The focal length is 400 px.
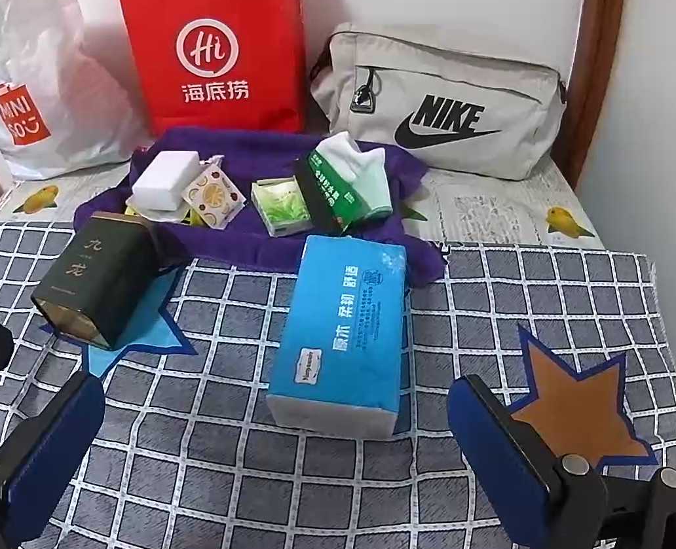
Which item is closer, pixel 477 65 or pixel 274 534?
pixel 274 534

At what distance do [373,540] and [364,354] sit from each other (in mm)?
130

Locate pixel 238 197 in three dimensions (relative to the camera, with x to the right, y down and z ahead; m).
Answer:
(-0.114, -0.090, 0.453)

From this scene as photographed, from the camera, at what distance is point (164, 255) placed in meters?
0.39

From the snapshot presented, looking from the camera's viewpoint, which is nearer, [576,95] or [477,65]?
[477,65]

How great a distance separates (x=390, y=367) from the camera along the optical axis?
0.879ft

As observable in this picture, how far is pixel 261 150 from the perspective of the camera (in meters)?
0.53

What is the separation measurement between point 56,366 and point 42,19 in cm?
42.7

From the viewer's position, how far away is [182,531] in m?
0.23

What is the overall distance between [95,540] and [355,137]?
0.53 meters

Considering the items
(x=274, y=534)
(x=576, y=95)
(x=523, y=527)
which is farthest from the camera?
(x=576, y=95)

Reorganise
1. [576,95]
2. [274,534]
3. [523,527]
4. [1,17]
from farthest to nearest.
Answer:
1. [576,95]
2. [1,17]
3. [274,534]
4. [523,527]

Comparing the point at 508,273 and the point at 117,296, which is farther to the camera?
the point at 508,273

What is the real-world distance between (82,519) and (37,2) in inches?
22.28

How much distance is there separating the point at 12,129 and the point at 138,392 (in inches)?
17.58

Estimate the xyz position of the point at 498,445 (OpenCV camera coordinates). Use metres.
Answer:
(0.039, 0.040, 0.085)

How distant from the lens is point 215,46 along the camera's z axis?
443mm

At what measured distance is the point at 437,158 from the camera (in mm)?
516

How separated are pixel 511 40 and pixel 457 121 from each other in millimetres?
250

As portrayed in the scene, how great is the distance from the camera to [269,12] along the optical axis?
41.5cm

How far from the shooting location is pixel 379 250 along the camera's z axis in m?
0.34

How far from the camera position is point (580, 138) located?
2.074 ft

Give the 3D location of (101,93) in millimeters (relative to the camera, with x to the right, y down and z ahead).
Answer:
(-325, -258, 454)
